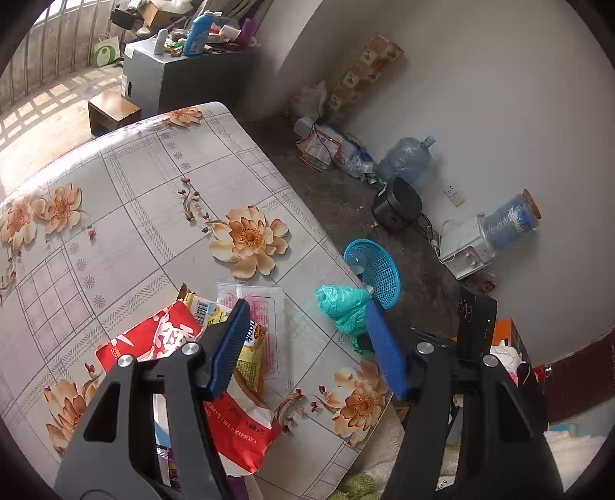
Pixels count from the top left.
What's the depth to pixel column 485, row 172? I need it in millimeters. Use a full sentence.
Pixel column 485, row 172 has a depth from the camera of 1221 millimeters.
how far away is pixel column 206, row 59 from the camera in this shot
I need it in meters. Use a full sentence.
The distance between the lens and pixel column 206, row 59 is 0.650 meters.
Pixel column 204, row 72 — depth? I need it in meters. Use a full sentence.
Pixel column 204, row 72 sits 0.714 meters from the camera.
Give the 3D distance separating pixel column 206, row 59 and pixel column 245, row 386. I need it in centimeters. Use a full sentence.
In the real scene, pixel column 206, row 59 and pixel column 245, row 386 are separated by 104.2 centimeters, point to point.
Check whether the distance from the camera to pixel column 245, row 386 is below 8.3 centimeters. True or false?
false
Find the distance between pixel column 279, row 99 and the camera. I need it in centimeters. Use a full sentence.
Pixel column 279, row 99 sits 122.5 centimeters from the camera.
